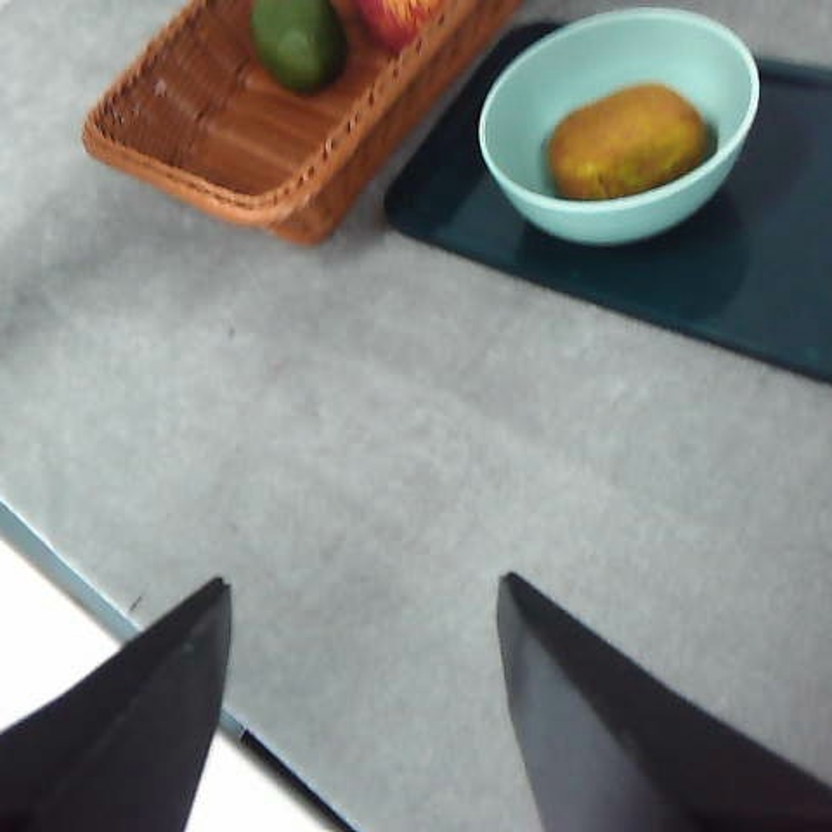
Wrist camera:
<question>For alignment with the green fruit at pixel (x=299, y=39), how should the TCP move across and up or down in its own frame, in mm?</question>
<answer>37 left and 112 up</answer>
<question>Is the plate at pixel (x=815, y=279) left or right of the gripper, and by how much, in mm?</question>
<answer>196 right</answer>
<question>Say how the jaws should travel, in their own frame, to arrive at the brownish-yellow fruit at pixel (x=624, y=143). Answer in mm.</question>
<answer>119 right, 58 up and 272 forward</answer>
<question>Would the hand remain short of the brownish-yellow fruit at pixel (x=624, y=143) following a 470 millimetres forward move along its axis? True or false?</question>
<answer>False.</answer>
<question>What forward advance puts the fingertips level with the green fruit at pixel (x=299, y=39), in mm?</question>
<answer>417</answer>
